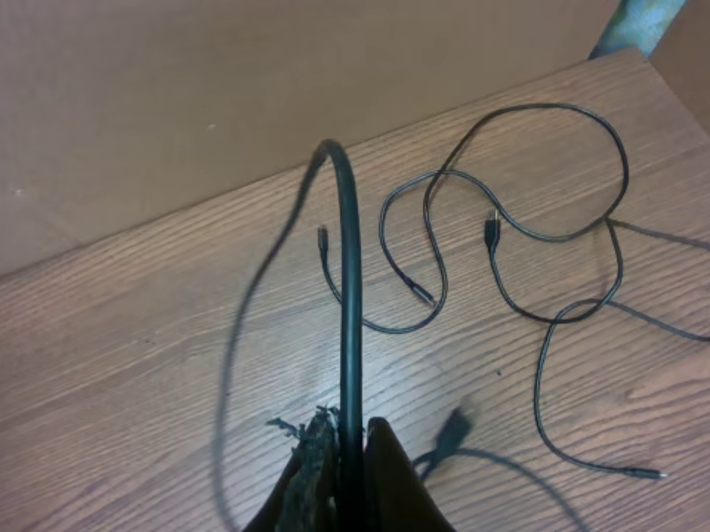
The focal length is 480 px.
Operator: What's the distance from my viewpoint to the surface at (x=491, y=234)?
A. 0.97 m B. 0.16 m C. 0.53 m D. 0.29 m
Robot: C
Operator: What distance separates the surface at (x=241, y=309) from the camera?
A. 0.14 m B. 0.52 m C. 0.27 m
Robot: B
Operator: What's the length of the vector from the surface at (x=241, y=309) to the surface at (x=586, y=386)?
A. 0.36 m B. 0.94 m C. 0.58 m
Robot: A
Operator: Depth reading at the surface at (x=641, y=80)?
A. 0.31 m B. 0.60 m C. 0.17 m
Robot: B
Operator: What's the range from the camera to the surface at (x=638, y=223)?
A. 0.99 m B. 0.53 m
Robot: B
